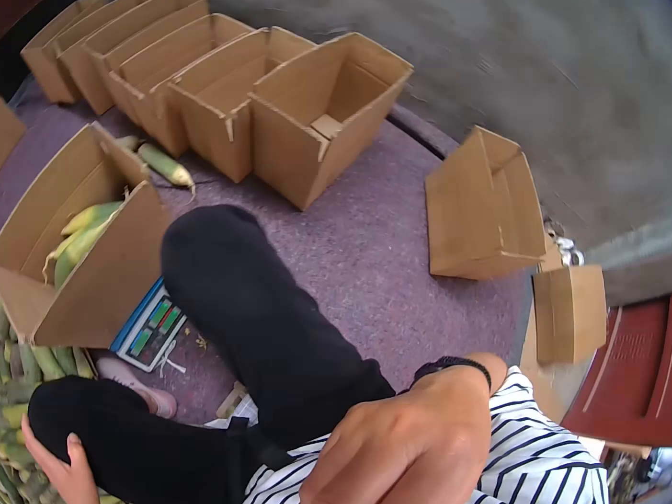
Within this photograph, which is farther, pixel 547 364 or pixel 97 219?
pixel 547 364

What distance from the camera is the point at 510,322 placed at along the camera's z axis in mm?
851

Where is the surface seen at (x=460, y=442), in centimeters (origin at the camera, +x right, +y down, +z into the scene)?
(4.7, 6.8, 8.4)

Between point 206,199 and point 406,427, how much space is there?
0.759m

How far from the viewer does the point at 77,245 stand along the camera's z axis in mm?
351

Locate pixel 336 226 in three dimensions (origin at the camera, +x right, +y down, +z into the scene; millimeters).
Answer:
(1, -70, 807)

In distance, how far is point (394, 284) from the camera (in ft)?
2.611

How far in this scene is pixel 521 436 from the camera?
0.562 ft

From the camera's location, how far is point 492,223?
0.736 meters

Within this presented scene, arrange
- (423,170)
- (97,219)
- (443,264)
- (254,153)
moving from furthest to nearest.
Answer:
(423,170) → (443,264) → (254,153) → (97,219)

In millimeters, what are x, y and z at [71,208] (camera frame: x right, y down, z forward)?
(-530, -95, 412)

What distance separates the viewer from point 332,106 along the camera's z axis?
0.843m

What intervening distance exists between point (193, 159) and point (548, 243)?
1369 mm

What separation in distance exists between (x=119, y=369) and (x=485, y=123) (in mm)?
1254

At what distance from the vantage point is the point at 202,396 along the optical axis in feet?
2.007

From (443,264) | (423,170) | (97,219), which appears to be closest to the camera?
(97,219)

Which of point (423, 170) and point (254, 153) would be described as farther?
point (423, 170)

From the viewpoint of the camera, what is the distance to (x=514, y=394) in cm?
23.2

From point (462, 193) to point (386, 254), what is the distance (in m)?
0.278

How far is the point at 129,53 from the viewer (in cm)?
46.8

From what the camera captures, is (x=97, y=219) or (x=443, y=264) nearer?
(x=97, y=219)

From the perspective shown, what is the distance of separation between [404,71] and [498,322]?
0.785m

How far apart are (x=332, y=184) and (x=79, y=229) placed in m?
0.665
